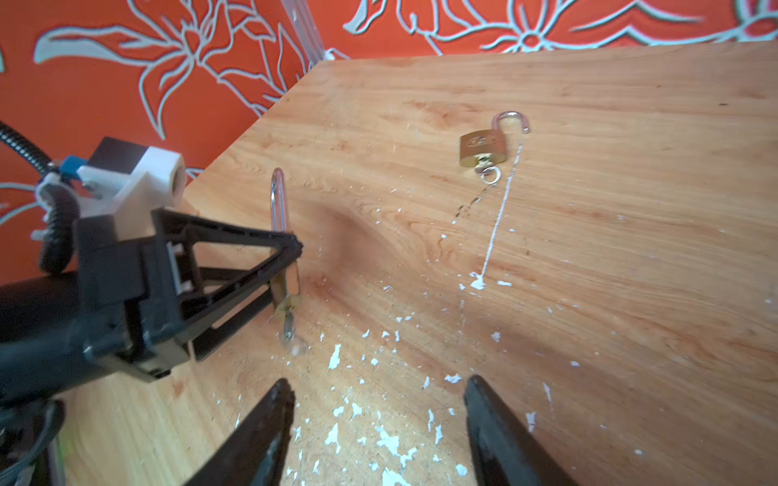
In the image, is the big padlock @ column 288, row 281 down or up with respect to the small padlock @ column 481, row 146?
down
Would moving right or moving left take the gripper toward the big padlock @ column 288, row 281?
left
For the big padlock @ column 288, row 281 to end up at the small padlock @ column 481, row 146, does it shift right or left?
right
in terms of distance from the camera, is the small padlock @ column 481, row 146 farther or closer than the big padlock @ column 288, row 281?
farther
